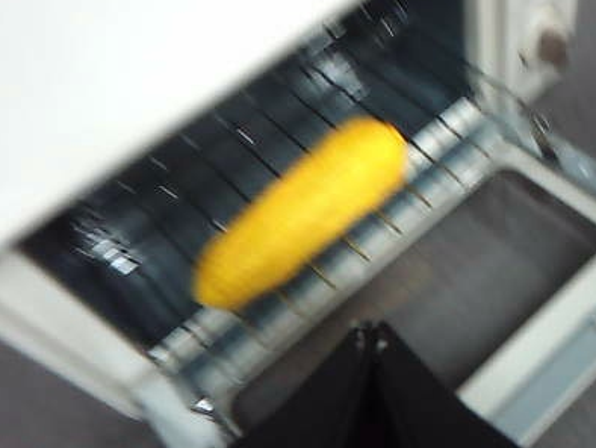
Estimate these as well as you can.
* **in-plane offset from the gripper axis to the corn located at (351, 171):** 11 millimetres to the left, then 39 millimetres down.
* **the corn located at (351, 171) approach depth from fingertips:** 241 millimetres.
